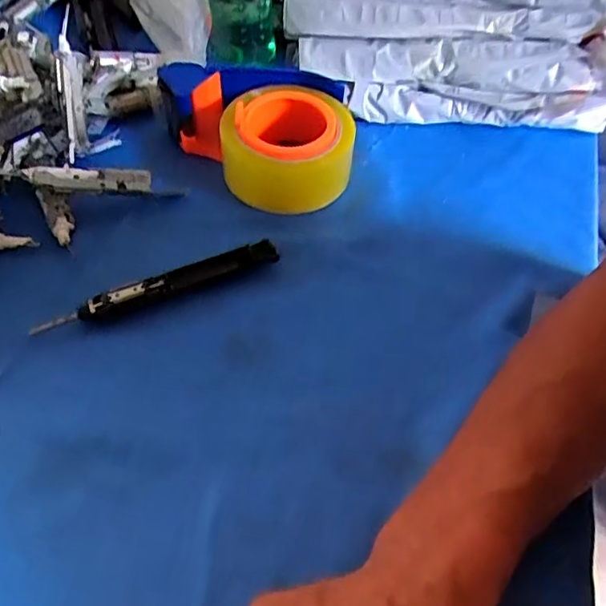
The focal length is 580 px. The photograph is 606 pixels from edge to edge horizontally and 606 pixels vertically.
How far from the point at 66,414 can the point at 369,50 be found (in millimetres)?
384

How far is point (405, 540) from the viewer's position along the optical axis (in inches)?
10.79

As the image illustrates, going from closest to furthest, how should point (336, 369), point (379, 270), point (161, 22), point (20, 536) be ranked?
point (20, 536), point (336, 369), point (379, 270), point (161, 22)

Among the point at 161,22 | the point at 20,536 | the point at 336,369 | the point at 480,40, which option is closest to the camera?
the point at 20,536

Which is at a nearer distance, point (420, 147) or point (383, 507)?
point (383, 507)

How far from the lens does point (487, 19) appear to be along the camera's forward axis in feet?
1.639

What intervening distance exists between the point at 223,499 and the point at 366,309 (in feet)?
0.528

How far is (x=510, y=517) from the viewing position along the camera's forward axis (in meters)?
0.268

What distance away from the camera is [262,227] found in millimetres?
448

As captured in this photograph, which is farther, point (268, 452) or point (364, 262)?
point (364, 262)

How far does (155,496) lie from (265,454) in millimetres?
65

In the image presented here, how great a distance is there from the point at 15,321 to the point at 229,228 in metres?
0.166

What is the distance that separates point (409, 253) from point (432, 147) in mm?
130

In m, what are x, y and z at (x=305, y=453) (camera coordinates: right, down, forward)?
(0.001, 0.088, 0.342)

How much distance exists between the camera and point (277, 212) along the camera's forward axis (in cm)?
45.3

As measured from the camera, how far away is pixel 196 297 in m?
0.392

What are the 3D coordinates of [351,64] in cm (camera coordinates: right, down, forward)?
(4.1, -20.4, 50.0)

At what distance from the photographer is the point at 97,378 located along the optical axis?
1.168 ft

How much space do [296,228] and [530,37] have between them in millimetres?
267

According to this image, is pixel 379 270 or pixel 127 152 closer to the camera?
pixel 379 270

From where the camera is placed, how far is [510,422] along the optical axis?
29.5cm

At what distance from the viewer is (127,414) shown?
0.346 m

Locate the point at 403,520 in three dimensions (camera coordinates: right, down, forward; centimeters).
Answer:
(4.9, 10.6, 28.6)
